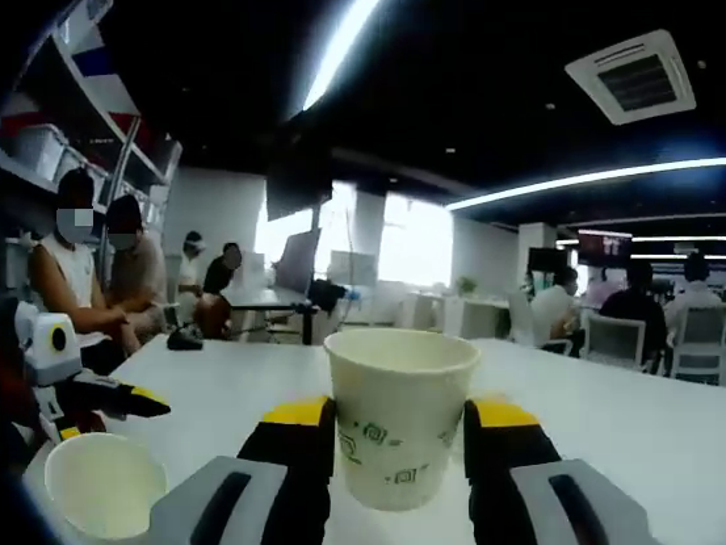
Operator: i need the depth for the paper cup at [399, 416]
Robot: 8.7 cm
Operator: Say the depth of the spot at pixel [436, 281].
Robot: 582.2 cm
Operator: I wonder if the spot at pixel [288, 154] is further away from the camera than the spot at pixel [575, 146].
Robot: no
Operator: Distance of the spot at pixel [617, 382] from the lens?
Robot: 42.5 cm
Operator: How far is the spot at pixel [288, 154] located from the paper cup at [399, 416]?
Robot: 106.4 cm
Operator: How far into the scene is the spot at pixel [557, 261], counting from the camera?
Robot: 323.2 cm
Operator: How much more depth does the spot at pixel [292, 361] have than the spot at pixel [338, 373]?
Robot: 51.5 cm
